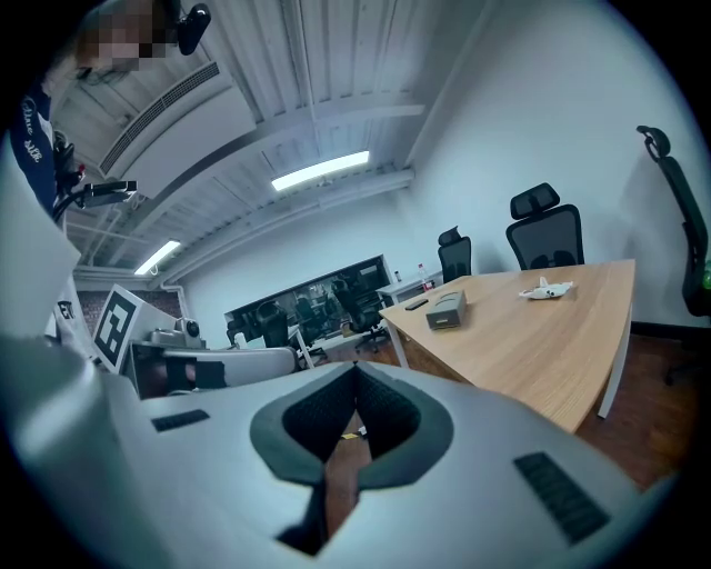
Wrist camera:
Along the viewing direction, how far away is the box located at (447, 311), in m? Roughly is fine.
Around 0.5 metres
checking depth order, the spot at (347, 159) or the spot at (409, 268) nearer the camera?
The spot at (347, 159)
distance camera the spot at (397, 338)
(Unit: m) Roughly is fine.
Around 1.2 metres
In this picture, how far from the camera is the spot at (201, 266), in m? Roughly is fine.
Around 3.0 metres
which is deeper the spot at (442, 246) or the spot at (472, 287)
The spot at (442, 246)
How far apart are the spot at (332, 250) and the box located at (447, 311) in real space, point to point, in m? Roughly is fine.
Around 2.8 metres
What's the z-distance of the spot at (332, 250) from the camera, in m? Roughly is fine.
Around 3.2 metres
